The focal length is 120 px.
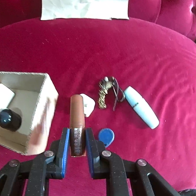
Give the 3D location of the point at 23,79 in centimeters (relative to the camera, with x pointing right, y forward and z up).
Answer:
(-12.4, 16.9, 3.2)

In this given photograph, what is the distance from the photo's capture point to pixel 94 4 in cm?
31.0

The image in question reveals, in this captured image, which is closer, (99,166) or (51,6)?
(99,166)

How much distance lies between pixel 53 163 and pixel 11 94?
0.638ft

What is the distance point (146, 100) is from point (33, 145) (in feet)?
0.71

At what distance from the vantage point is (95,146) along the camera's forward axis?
86 millimetres

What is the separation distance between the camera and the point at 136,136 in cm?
20.0

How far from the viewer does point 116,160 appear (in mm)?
70

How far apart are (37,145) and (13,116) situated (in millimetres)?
73

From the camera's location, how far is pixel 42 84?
179 mm

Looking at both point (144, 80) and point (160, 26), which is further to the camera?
point (160, 26)

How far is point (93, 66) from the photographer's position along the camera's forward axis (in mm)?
244

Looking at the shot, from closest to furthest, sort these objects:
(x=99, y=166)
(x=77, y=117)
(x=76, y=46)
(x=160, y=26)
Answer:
(x=99, y=166) < (x=77, y=117) < (x=76, y=46) < (x=160, y=26)

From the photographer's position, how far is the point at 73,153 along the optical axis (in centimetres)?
10.5

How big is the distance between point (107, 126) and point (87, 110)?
48 millimetres

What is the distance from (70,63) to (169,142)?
272 mm

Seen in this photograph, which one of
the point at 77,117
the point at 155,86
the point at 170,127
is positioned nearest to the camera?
the point at 77,117

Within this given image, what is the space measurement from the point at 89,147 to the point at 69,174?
5.12 inches

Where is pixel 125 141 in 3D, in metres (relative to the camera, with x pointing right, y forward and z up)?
(0.051, 0.195, -0.076)

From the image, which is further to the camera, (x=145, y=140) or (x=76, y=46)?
(x=76, y=46)

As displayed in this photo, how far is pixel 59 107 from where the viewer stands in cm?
20.7

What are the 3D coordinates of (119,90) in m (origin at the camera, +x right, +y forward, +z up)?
(0.042, 0.223, 0.014)

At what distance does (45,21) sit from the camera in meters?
0.31
